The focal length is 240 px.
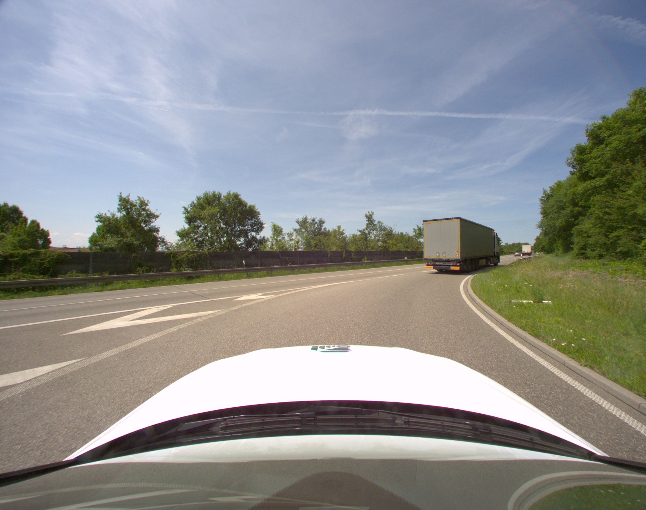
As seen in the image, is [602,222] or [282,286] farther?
[602,222]

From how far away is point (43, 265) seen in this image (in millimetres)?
12013

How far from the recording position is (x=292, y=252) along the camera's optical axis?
73.9 ft

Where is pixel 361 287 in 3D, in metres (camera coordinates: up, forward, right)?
(-1.54, 11.07, 1.56)

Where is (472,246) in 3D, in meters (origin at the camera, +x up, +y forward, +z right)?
(0.53, 18.89, 11.34)

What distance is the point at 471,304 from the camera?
7.24 meters

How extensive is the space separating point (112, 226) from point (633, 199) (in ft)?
131

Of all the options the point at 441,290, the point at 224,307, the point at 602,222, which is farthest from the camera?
the point at 602,222

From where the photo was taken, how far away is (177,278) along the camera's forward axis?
1523 cm

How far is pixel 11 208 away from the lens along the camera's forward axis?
94.0 ft

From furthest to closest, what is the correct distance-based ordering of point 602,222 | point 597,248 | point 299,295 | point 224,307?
point 597,248 → point 602,222 → point 299,295 → point 224,307

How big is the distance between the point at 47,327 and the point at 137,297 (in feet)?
15.0

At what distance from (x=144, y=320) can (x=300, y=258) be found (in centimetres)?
1738

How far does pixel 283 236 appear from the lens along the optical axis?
89.3 feet

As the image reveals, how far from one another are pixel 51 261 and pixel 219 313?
12645 millimetres

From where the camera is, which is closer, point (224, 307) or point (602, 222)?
point (224, 307)

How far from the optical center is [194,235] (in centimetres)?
2780

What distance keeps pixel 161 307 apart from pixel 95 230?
102ft

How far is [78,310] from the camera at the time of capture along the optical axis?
752 cm

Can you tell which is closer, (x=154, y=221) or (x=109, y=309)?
(x=109, y=309)

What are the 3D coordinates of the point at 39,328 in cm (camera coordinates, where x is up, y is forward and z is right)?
(-164, 534, -636)

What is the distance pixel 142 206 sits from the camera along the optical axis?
24315 millimetres

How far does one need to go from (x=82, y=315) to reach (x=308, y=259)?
17.7m
